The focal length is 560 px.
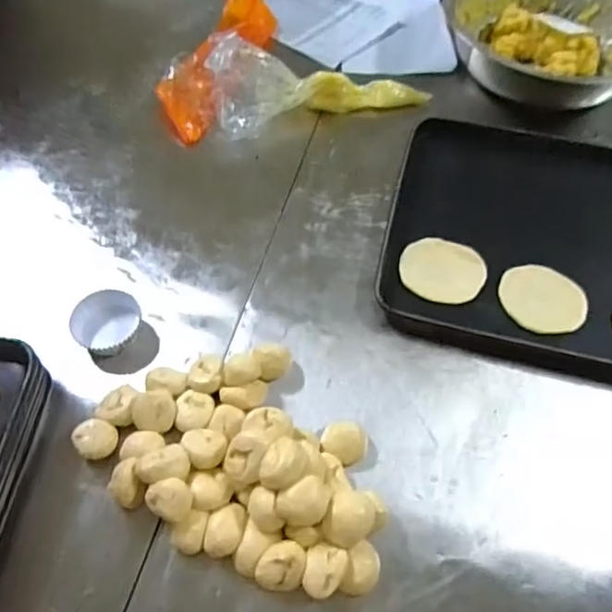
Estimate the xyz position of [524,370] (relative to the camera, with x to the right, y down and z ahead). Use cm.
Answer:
(27.3, 8.0, 70.0)

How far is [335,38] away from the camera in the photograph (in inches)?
41.78

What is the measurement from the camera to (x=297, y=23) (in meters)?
1.07

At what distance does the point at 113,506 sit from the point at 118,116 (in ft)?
2.12

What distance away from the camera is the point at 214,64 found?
35.82 inches

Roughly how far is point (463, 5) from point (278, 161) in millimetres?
471

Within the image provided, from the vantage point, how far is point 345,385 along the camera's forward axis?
68.3 cm

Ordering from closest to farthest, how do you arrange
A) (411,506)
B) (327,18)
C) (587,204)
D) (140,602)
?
(140,602) < (411,506) < (587,204) < (327,18)

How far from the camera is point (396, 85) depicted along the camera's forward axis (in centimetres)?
95.0

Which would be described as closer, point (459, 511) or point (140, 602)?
point (140, 602)

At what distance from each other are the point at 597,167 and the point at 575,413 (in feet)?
1.51

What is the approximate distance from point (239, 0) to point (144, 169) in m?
0.44

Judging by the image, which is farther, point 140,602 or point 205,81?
point 205,81

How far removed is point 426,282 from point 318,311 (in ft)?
0.51

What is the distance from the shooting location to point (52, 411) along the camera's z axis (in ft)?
2.16

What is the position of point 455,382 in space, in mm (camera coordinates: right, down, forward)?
(183, 94, 687)

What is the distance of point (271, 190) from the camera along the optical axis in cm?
84.7

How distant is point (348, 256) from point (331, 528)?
370mm

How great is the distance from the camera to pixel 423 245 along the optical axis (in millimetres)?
802

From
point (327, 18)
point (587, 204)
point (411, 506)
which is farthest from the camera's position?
point (327, 18)

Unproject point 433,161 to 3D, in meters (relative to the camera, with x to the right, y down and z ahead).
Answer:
(0.208, -0.237, 0.915)

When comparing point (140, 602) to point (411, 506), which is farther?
point (411, 506)

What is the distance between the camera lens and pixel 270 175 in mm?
864
